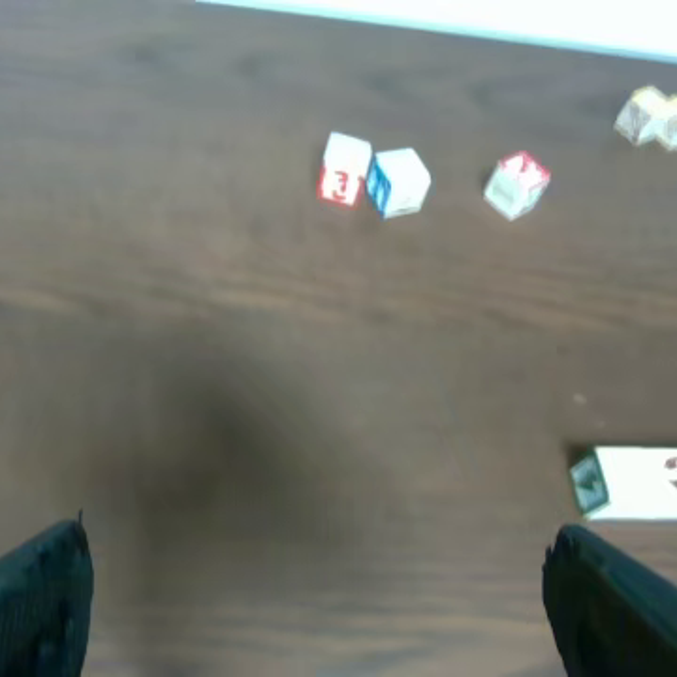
tool tip to the whitish block near 640,482, distance please
[meters]
=> 0.271
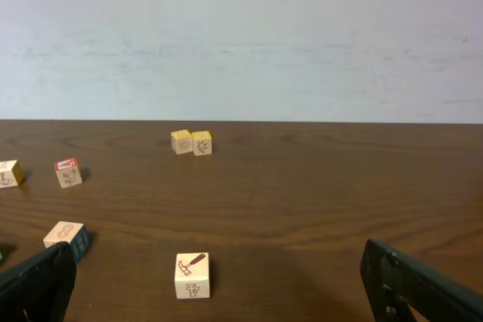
tool tip to the whitish block near 6,174, distance please
[meters]
=> 0.429
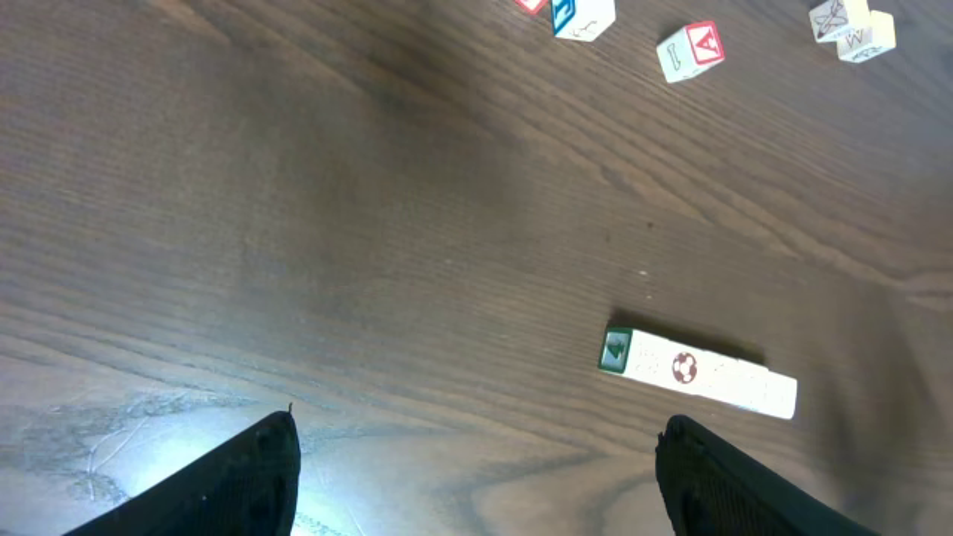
tool tip to the whitish block near 584,23, distance please
[meters]
=> 0.300
